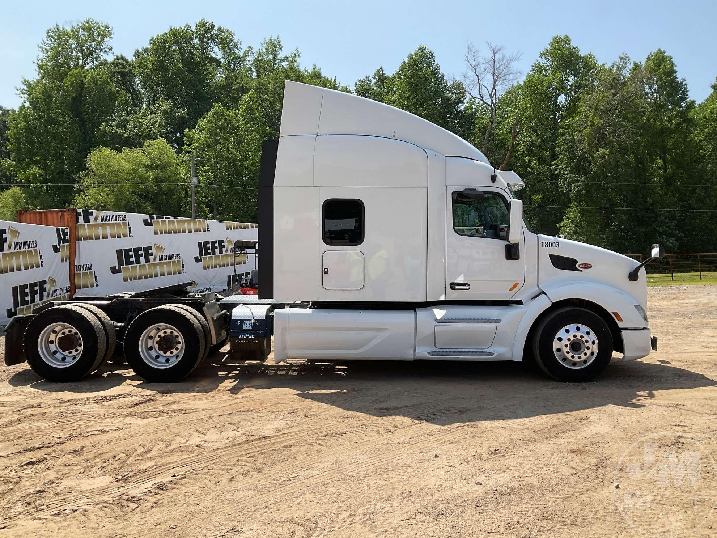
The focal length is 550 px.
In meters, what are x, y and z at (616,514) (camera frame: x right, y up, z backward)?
(1.86, -1.77, -3.97)

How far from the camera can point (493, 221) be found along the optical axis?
7.63 metres

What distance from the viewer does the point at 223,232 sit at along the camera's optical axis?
23944 mm

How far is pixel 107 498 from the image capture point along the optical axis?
14.2ft

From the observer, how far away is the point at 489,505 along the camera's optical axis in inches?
162

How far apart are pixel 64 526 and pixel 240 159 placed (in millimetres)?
51128

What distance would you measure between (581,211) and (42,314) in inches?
1803

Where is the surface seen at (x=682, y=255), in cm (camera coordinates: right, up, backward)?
(1750, 74, -2962)

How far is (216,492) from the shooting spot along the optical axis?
440 cm

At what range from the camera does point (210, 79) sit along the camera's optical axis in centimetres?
7650

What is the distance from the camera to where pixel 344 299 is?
7.63 metres

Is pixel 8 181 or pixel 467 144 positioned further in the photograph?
pixel 8 181

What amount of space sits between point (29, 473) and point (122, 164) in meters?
48.8

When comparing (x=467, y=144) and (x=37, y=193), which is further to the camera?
(x=37, y=193)

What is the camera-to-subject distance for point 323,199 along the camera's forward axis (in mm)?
7523

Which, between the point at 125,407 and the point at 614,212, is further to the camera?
the point at 614,212

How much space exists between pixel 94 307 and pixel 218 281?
49.3 feet

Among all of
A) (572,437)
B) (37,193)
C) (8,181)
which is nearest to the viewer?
(572,437)

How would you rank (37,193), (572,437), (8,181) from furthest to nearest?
1. (8,181)
2. (37,193)
3. (572,437)

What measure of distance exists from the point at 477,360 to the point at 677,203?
156 ft

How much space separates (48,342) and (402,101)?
48.0 m

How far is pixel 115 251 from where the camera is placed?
17.2 meters

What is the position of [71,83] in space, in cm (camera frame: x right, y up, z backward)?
(-3146, 2030, -6024)
